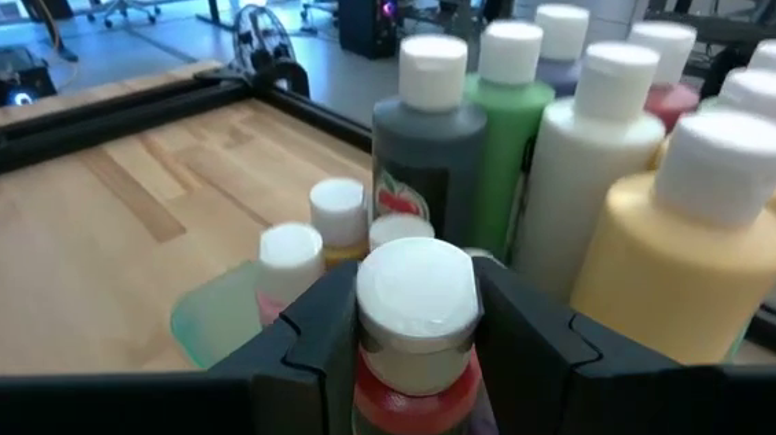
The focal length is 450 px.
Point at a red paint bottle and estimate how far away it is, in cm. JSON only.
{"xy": [668, 37], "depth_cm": 19.4}
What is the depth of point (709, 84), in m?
2.174
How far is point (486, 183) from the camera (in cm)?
21.5
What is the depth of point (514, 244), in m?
0.232
